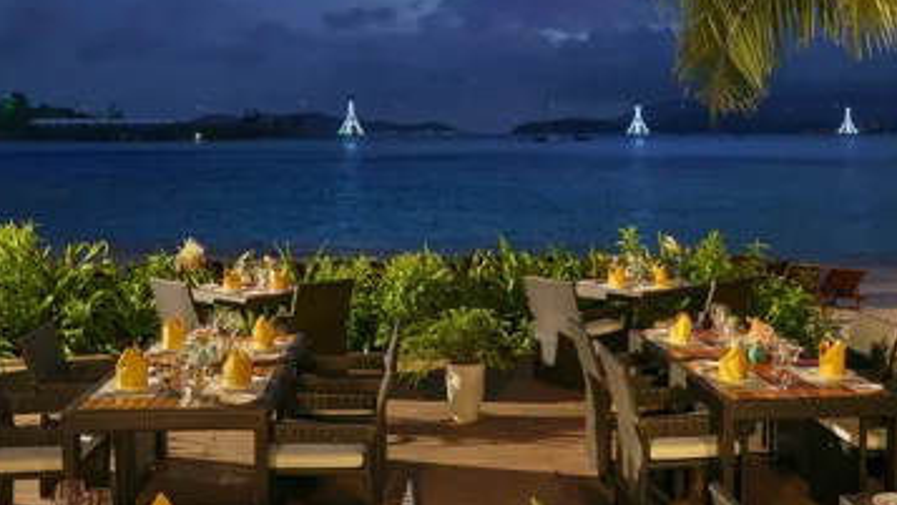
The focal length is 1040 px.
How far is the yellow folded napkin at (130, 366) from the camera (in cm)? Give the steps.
Endpoints: (133, 346), (133, 391)
Physical size ≈ 21.1 cm
Apparent size = 391 − 346 = 45 px
Distance = focal length × physical size / apparent size = 1040 × 21.1 / 45 = 487.6 cm
